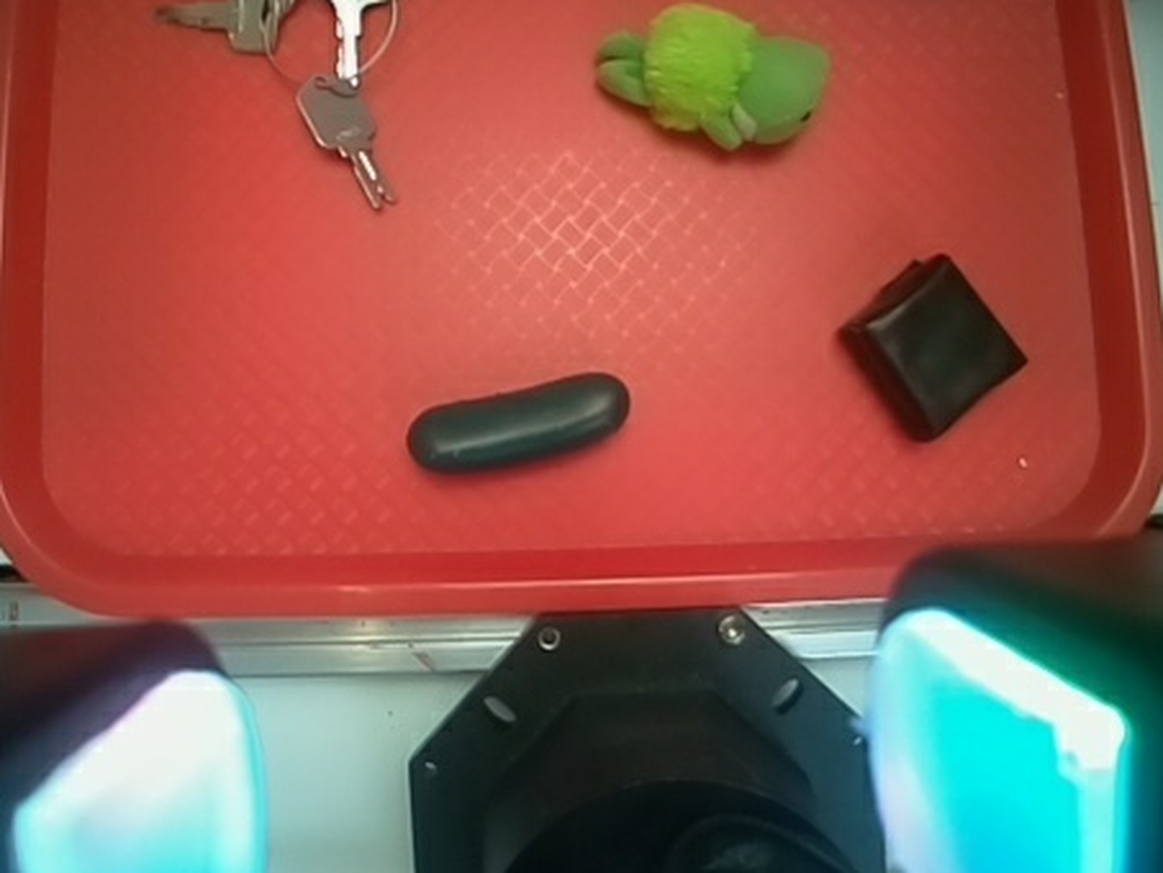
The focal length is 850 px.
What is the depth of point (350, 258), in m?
0.282
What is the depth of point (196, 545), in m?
0.276
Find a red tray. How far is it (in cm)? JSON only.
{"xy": [55, 209], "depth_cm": 28.3}
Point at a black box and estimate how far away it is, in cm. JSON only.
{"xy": [930, 345], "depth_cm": 26.7}
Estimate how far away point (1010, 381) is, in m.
0.281
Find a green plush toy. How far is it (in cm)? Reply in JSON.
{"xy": [717, 78], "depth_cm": 25.9}
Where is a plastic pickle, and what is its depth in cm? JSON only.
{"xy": [519, 424], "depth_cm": 26.4}
